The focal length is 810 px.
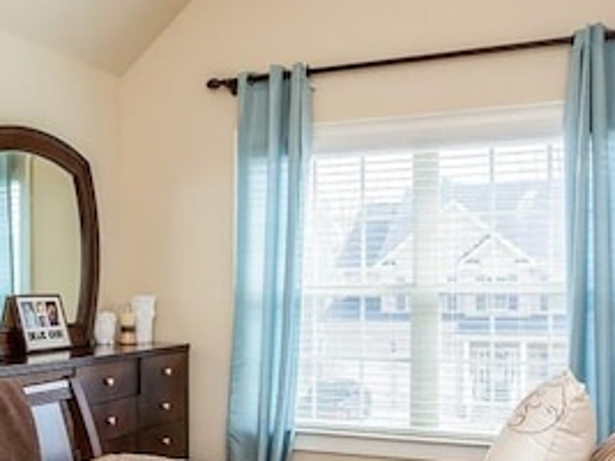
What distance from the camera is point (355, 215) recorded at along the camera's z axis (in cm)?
421

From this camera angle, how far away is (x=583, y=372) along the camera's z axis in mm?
3666

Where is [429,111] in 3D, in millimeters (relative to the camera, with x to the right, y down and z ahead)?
(571, -561, 4098)

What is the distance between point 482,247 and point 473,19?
108 centimetres

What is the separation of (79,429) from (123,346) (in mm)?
1566

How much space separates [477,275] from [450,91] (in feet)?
2.92

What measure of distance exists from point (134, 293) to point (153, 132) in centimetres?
92

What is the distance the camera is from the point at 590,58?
379 centimetres

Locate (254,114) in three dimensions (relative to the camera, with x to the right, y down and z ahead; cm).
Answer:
(-29, -60, 430)

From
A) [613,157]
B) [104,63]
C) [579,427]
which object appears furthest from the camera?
[104,63]

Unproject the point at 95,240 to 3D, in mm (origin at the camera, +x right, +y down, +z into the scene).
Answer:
(-1122, 56, 4186)

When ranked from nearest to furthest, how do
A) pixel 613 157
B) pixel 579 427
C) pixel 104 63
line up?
pixel 579 427
pixel 613 157
pixel 104 63

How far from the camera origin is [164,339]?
443 cm

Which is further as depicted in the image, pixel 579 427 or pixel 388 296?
pixel 388 296

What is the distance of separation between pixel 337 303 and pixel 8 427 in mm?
2254

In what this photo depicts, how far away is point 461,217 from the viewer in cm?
405

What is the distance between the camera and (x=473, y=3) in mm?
4099

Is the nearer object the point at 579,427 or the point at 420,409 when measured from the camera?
the point at 579,427

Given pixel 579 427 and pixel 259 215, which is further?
pixel 259 215

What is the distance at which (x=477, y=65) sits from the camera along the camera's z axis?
4.04 m

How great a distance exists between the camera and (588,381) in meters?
3.67

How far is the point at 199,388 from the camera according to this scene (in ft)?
14.3

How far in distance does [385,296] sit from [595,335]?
3.21 feet
